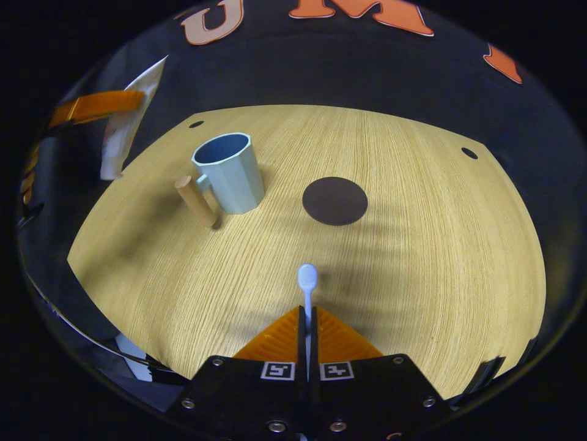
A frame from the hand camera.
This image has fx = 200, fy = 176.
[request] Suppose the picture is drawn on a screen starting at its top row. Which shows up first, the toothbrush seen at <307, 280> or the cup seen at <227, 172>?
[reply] The cup
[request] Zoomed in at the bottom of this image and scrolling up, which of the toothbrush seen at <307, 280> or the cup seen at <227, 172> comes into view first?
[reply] The toothbrush
